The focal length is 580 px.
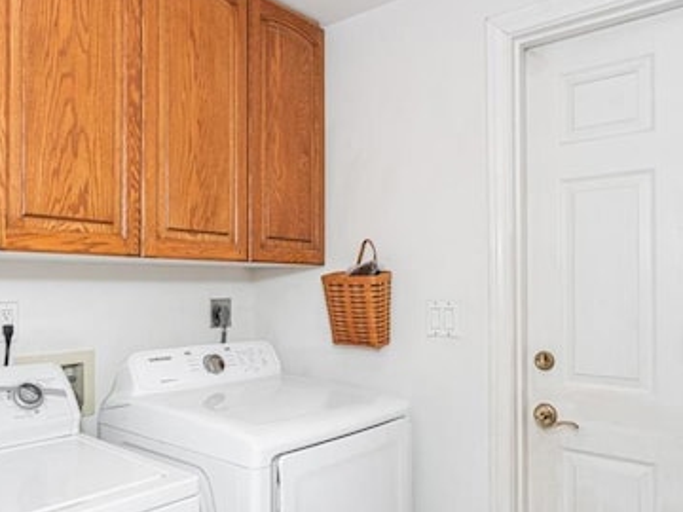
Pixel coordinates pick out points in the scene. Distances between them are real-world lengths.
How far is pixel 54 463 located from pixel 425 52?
62.9 inches

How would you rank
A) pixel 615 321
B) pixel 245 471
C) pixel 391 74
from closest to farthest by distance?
pixel 245 471
pixel 615 321
pixel 391 74

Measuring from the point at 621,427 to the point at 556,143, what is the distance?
820 mm

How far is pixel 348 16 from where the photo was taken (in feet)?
6.91

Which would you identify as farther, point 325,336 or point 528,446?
point 325,336

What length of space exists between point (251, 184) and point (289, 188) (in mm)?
170

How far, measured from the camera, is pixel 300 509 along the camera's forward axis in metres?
1.35

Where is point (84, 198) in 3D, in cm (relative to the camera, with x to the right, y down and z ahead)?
(-64, -14, 142)

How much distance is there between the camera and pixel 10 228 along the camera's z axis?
1289 millimetres

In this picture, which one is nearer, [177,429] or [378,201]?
[177,429]

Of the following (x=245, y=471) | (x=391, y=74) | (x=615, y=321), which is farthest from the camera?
(x=391, y=74)

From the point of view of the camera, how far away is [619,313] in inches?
63.0

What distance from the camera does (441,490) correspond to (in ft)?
5.85

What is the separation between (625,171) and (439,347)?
722 millimetres

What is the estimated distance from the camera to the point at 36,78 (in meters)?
1.35

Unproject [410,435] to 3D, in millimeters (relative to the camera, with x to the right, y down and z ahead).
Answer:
(215, 562, 1787)

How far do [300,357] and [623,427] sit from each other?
1.10 metres

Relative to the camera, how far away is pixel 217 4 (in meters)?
1.78

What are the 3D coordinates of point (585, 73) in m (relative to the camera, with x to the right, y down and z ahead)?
(0.68, -0.51, 1.70)

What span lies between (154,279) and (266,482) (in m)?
0.98

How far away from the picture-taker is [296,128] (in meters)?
2.04

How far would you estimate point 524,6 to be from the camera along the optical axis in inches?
68.0
